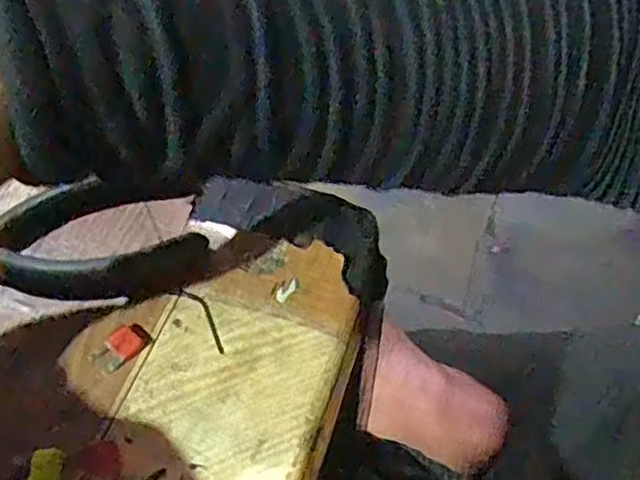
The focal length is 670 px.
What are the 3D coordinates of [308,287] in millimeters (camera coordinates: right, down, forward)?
(-4, 17, 244)

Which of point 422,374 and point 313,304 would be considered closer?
point 313,304

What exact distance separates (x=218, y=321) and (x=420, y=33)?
11.7cm

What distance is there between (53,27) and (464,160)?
5.986ft

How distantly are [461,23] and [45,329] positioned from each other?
0.170 meters

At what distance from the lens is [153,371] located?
0.728 feet

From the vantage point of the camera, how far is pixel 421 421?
0.480 meters

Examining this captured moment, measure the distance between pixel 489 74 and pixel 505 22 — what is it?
0.016m

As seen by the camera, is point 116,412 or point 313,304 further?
point 313,304

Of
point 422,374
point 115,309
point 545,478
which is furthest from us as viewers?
point 422,374

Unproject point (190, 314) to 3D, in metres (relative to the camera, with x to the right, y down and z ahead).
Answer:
(-0.046, 0.026, 0.236)

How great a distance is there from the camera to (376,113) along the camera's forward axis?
196 mm

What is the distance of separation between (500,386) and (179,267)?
34.5cm

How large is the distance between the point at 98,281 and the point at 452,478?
31.3cm

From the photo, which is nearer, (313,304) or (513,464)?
(313,304)

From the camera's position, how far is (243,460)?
20.6cm

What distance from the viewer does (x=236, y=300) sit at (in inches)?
9.44

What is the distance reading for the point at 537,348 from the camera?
1.729ft

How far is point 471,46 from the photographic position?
0.198m

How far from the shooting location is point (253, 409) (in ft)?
0.707

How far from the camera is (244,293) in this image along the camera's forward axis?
24.2 cm

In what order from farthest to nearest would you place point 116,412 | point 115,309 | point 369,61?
point 115,309 > point 116,412 > point 369,61

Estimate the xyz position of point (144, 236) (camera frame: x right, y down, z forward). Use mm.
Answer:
(-68, -1, 259)
